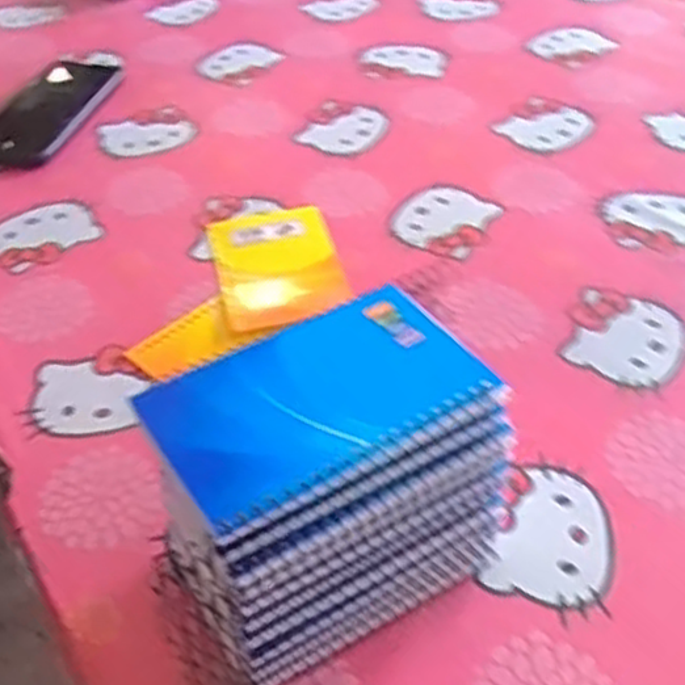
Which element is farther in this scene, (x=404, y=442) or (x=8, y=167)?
(x=8, y=167)

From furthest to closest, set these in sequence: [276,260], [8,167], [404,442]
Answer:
[8,167], [276,260], [404,442]

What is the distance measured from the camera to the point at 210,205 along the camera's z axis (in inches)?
27.14

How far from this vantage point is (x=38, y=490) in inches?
19.39

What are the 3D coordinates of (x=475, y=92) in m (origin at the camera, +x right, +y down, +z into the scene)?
(0.118, -0.221, 0.810)

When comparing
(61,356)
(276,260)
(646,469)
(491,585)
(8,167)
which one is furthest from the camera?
(8,167)

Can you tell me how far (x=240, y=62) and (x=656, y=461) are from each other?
56.6 centimetres

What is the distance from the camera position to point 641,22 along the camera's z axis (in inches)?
35.17

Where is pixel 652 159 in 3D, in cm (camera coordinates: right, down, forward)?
(24.2, -14.3, 71.2)

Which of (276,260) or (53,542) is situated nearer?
(53,542)

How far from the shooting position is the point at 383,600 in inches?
16.21

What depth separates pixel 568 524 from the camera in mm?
465

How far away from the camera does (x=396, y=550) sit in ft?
1.29

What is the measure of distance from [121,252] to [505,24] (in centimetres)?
47.9

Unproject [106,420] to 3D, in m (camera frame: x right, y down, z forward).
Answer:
(-0.135, 0.045, 0.535)

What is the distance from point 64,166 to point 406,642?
49.0 cm

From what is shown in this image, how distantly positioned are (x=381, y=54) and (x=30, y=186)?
34.5 centimetres

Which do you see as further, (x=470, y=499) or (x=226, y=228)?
(x=226, y=228)

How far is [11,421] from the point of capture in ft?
1.75

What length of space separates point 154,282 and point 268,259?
7.8cm

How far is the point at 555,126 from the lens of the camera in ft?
2.47

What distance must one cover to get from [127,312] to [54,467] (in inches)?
4.99

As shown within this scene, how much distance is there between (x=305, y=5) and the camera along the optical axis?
94.8 cm
